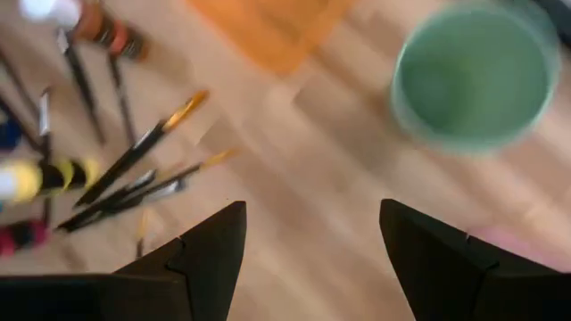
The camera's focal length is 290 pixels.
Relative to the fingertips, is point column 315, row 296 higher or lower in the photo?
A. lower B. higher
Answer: A.
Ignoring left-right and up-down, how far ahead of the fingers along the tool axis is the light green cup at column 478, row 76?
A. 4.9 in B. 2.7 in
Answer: A.
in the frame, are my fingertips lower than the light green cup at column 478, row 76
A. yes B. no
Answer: A.
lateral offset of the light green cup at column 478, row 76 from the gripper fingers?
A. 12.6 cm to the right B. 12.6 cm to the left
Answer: A.
